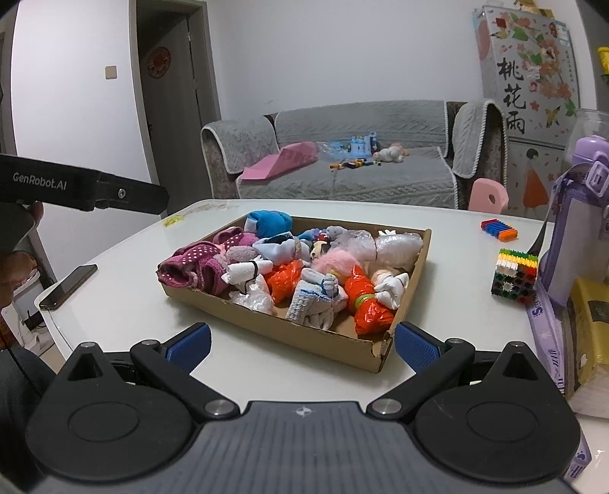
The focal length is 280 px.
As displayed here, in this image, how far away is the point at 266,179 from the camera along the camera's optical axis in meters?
1.438

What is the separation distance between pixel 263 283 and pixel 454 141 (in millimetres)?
1306

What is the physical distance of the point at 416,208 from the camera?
58.0cm

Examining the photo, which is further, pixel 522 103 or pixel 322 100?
pixel 322 100

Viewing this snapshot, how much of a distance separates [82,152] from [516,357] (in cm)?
176.0

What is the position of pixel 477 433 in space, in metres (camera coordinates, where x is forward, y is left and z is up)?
(0.041, -0.035, -0.036)

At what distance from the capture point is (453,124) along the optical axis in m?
1.345

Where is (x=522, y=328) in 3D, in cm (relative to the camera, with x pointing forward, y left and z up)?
(23.7, -24.0, -7.6)

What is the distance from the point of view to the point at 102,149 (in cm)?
122.4

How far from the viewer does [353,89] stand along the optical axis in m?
1.606

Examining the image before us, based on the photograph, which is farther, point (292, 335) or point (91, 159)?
point (91, 159)

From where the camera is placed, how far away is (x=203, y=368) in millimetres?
265

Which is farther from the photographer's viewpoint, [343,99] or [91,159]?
[343,99]

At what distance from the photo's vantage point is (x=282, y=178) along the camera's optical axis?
56.18 inches

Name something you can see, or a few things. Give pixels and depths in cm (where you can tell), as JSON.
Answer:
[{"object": "blue plush", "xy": [270, 222], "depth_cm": 41.2}, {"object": "shallow cardboard tray", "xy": [274, 325], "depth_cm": 25.3}, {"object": "multicoloured block cube", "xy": [514, 276], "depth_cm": 25.6}, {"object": "phone", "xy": [68, 287], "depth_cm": 43.7}, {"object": "purple bottle", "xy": [582, 228]}]

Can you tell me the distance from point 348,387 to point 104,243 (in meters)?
1.652

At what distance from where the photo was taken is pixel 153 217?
1.653 meters

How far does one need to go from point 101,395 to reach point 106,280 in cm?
55.1
